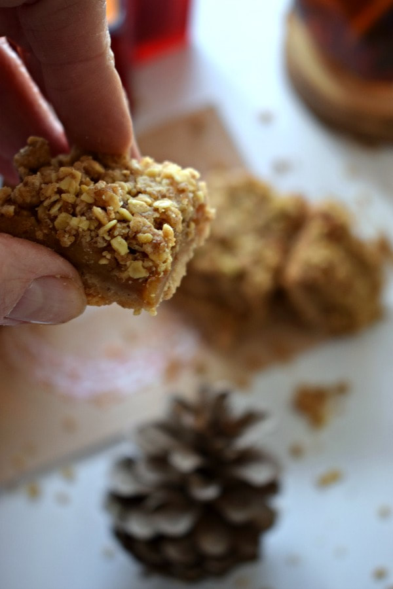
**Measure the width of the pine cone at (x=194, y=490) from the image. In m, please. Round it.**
0.05 meters

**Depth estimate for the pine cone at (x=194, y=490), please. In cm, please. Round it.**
28 centimeters

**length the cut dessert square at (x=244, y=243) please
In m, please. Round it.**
0.04 meters

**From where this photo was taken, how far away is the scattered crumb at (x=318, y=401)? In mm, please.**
324 millimeters

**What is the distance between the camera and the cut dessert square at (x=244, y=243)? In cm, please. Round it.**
33 centimeters

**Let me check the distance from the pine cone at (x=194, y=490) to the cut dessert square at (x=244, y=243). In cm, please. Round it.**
9 centimeters

